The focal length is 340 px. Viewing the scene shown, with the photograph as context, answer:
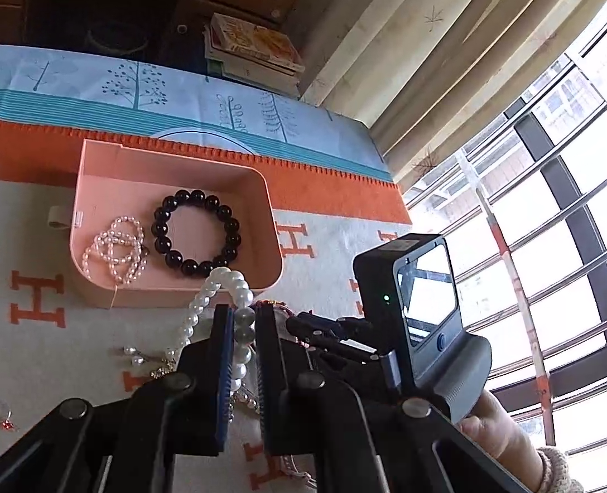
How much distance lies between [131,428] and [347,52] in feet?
3.035

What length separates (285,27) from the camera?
0.990 metres

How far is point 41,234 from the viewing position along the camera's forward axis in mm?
227

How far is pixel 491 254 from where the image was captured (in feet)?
2.252

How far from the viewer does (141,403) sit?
69 millimetres

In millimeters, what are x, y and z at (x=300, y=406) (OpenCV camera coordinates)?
(0, 41, 81)

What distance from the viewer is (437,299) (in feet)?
0.716

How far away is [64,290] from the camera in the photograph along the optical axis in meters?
0.223

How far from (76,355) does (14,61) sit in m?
0.368

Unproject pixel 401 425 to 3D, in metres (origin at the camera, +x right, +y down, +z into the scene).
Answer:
(0.025, 0.042, 0.072)

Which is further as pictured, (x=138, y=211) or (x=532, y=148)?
(x=532, y=148)

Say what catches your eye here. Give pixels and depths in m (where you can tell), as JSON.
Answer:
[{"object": "pink tray", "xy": [253, 232], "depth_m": 0.340}, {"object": "small red ring", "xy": [1, 412]}, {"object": "window", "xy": [589, 204]}, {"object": "white pearl bracelet", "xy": [211, 294]}]

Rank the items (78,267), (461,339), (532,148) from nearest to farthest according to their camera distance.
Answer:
(78,267)
(461,339)
(532,148)

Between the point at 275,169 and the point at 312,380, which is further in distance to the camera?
the point at 275,169

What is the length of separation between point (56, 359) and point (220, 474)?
159mm

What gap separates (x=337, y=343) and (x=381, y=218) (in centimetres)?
28.6

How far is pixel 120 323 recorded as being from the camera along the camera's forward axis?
241mm

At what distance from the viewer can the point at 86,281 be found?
0.658ft
